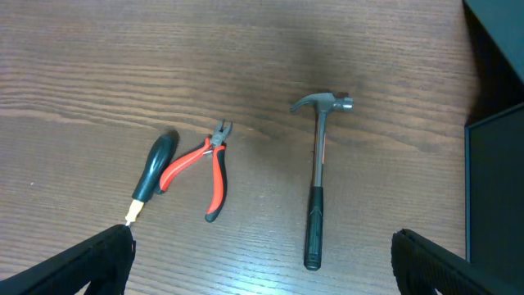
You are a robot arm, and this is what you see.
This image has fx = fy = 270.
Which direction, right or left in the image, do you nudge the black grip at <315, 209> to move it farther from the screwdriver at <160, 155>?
Right.
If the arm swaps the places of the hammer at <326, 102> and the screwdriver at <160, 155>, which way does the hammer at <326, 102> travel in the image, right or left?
Left.
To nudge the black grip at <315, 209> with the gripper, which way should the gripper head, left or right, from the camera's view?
Right.
